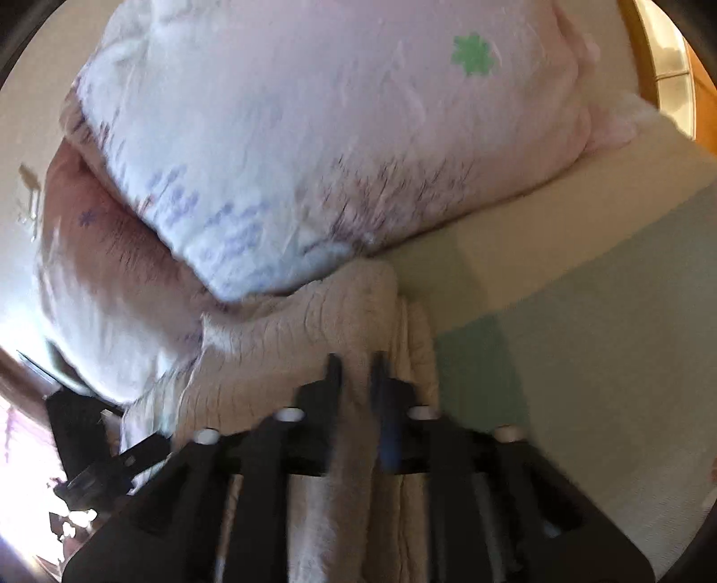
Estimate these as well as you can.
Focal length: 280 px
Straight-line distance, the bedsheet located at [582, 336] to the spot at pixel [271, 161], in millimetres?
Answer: 249mm.
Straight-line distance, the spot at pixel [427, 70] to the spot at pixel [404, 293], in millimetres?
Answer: 166mm.
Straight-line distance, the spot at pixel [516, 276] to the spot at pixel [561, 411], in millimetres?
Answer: 91mm.
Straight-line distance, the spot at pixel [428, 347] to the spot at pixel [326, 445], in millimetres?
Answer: 110mm.
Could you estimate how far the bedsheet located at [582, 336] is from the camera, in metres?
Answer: 0.120m.
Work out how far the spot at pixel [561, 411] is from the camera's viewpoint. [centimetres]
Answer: 11.0cm.
